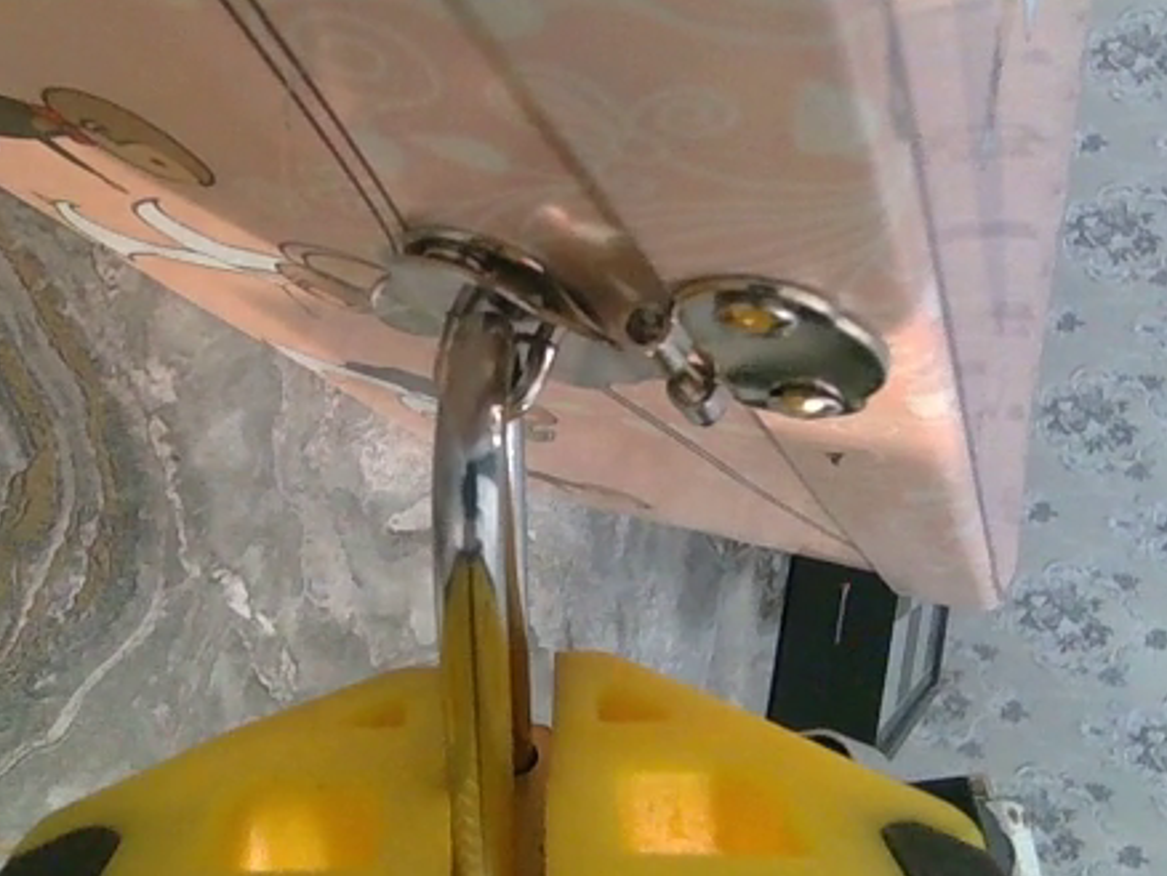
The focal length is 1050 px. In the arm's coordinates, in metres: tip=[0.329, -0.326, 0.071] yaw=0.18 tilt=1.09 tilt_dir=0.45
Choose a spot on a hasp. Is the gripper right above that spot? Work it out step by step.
Hasp: pixel (611, 310)
Going straight down, the gripper lands at: (89, 590)
Offset right in the image ≈ -0.005 m, after correcting for the viewing angle (in raw pixels, the point is right of the landing spot)
Offset up in the image ≈ 0.039 m
Image right, in the arm's axes = (cos(yaw), sin(yaw)) = (cos(0.18), sin(0.18)) = (0.984, 0.179)
Image up, in the arm's axes = (-sin(yaw), cos(yaw)) = (-0.179, 0.984)
Move = offset right * image right + offset up * image up = -0.005 * (0.984, 0.179) + 0.039 * (-0.179, 0.984) = (-0.012, 0.037) m
New position = tip + move = (0.329, -0.326) + (-0.012, 0.037) = (0.317, -0.289) m
Distance to move = sqrt((-0.012)^2 + 0.037^2) = 0.039 m
Lined up (within 0.02 m)? 0.039 >= 0.02, so no
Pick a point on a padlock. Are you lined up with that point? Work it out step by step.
Padlock: pixel (483, 736)
Going straight down, the gripper lands at: (89, 590)
Offset right in the image ≈ -0.022 m, after correcting for the viewing angle (in raw pixels, the point is right of the landing spot)
Offset up in the image ≈ 0.014 m, after correcting for the viewing angle (in raw pixels, the point is below the landing spot)
Image right, in the arm's axes = (cos(yaw), sin(yaw)) = (cos(0.18), sin(0.18)) = (0.984, 0.179)
Image up, in the arm's axes = (-sin(yaw), cos(yaw)) = (-0.179, 0.984)
Move = offset right * image right + offset up * image up = -0.022 * (0.984, 0.179) + 0.014 * (-0.179, 0.984) = (-0.024, 0.010) m
New position = tip + move = (0.329, -0.326) + (-0.024, 0.010) = (0.305, -0.316) m
Distance to move = sqrt((-0.024)^2 + 0.010^2) = 0.026 m
Lined up (within 0.02 m)? 0.026 >= 0.02, so no
